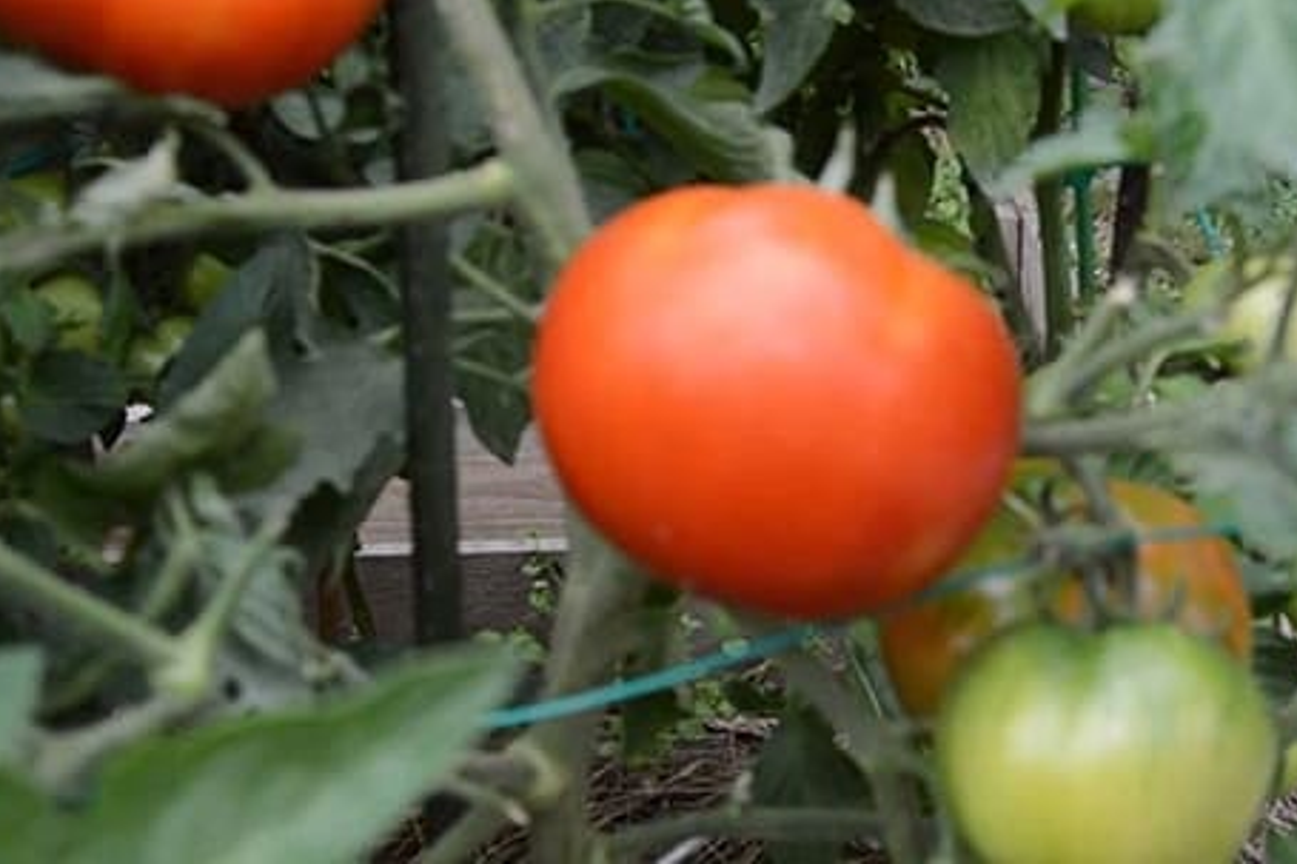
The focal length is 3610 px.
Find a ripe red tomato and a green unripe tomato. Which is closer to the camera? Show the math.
Ripe red tomato: pixel (773, 397), depth: about 58.8 cm
Green unripe tomato: pixel (1264, 312), depth: about 83.1 cm
Depths: 58.8 < 83.1
Answer: ripe red tomato
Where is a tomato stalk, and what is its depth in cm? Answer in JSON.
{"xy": [246, 218], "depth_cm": 64.1}
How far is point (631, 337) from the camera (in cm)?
59.7
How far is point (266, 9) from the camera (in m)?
0.63
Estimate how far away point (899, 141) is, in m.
1.00
